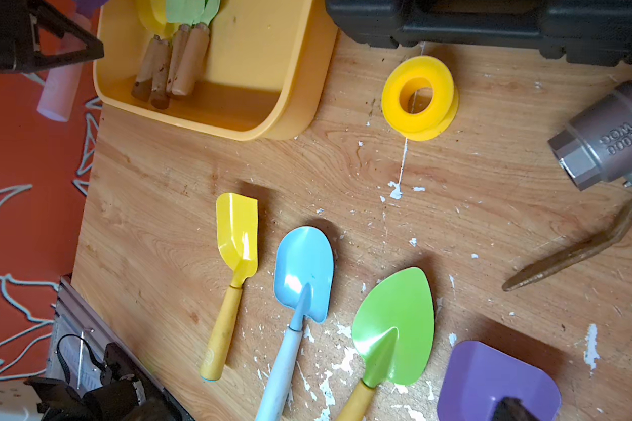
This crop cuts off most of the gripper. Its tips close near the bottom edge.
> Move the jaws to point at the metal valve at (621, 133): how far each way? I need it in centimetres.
16.4 cm right / 4.5 cm up
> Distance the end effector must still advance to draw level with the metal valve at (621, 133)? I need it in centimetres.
roughly 13.3 cm
